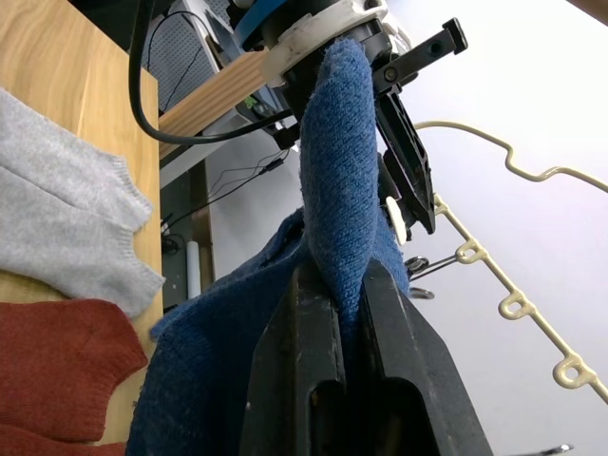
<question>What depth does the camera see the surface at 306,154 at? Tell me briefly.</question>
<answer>I'd say 73 mm.</answer>
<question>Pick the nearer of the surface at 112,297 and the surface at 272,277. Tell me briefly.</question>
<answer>Looks like the surface at 272,277.</answer>
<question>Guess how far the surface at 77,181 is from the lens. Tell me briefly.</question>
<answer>310 mm, roughly.</answer>
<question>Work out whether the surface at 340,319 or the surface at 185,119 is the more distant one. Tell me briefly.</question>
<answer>The surface at 185,119 is deeper.</answer>
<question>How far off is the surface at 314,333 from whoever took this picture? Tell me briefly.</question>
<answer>That's 63 mm.</answer>
